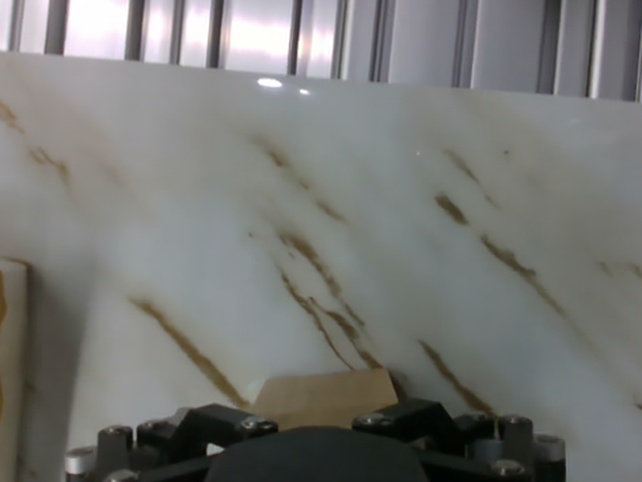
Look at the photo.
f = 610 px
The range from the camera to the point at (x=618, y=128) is twenty-nine centimetres.
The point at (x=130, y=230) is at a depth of thirty centimetres.
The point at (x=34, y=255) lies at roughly thirty centimetres from the camera.
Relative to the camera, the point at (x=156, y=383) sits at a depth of twenty-nine centimetres.
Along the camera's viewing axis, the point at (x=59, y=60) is thirty centimetres out.
